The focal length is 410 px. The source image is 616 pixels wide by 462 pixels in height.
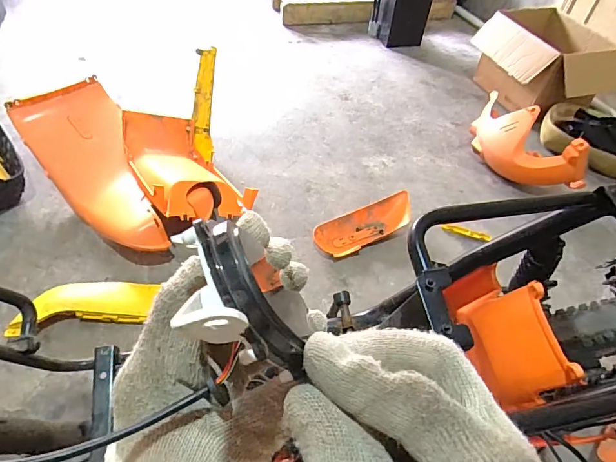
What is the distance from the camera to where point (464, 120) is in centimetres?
168.4

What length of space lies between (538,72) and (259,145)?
1.09 m

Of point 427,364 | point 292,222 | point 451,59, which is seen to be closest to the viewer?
point 427,364

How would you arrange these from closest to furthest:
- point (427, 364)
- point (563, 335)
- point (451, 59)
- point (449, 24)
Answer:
point (427, 364)
point (563, 335)
point (451, 59)
point (449, 24)

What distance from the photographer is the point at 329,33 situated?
2.16 metres

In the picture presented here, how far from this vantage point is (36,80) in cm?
159.4

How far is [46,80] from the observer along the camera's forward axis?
1608 millimetres

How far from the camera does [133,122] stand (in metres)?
1.27

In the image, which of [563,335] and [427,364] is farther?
[563,335]

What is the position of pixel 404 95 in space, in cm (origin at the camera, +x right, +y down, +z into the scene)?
(41.3, -58.4, 176.7)

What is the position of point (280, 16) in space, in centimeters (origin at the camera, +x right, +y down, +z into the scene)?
(-14.6, -112.9, 216.2)

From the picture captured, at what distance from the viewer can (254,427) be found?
0.607 feet

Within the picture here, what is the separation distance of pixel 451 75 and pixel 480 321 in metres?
1.67

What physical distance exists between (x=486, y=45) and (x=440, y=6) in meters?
0.95

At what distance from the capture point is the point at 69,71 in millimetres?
1659

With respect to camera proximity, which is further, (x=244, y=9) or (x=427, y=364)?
(x=244, y=9)

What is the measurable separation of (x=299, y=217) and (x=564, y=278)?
0.79m

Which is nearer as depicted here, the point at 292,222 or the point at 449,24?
the point at 292,222

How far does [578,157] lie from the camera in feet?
4.10

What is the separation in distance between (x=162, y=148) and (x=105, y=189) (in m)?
0.24

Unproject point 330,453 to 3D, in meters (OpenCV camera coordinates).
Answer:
(0.009, 0.084, 0.155)

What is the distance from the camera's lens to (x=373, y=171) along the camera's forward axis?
1419 mm

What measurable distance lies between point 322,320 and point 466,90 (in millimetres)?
1920
